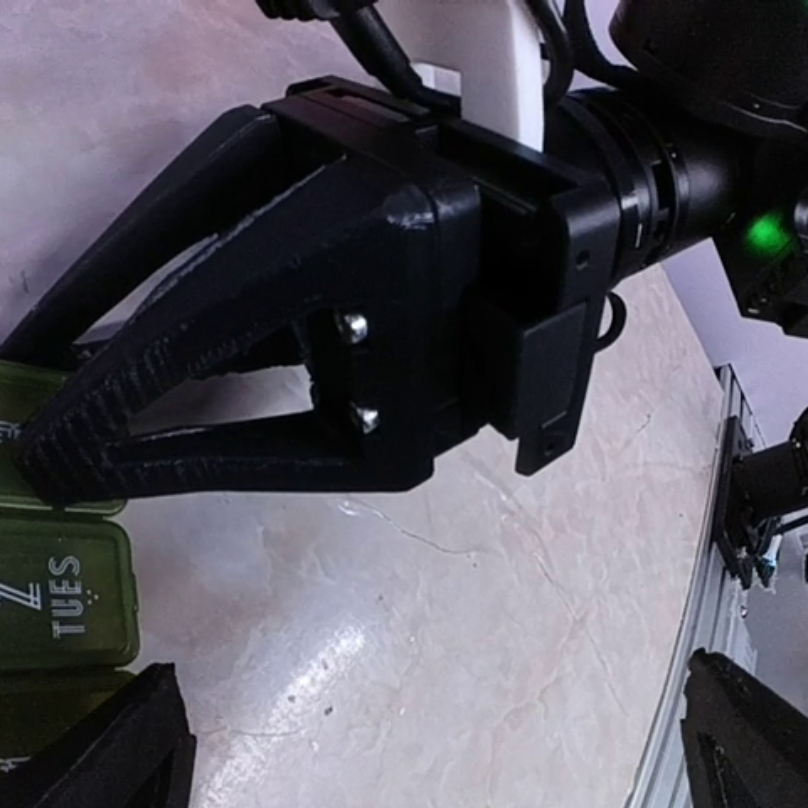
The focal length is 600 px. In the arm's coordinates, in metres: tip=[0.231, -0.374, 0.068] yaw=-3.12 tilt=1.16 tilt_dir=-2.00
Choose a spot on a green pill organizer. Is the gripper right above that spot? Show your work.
Green pill organizer: pixel (24, 593)
Where the gripper would land: (257, 697)
Offset right in the picture ~ -0.064 m
Offset up in the picture ~ 0.011 m
Picture right, in the arm's axes = (cos(yaw), sin(yaw)) = (cos(-3.12), sin(-3.12)) = (-1.000, -0.022)
Picture up, in the arm's axes = (-sin(yaw), cos(yaw)) = (0.022, -1.000)
Move = offset right * picture right + offset up * picture up = -0.064 * (-1.000, -0.022) + 0.011 * (0.022, -1.000) = (0.064, -0.010) m
Goal = tip + move = (0.231, -0.374) + (0.064, -0.010) = (0.295, -0.384) m
Length of the move = sqrt(0.064**2 + (-0.010)**2) = 0.065 m
Lined up (within 0.02 m)? 0.065 >= 0.02, so no
